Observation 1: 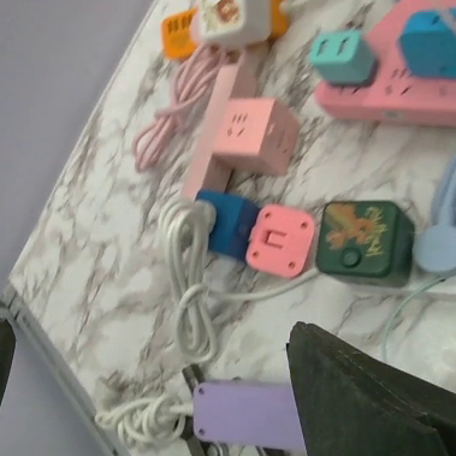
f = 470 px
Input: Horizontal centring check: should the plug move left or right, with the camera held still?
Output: Left.
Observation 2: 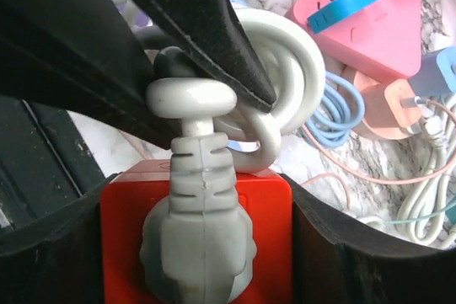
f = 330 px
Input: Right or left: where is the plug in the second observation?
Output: Right.
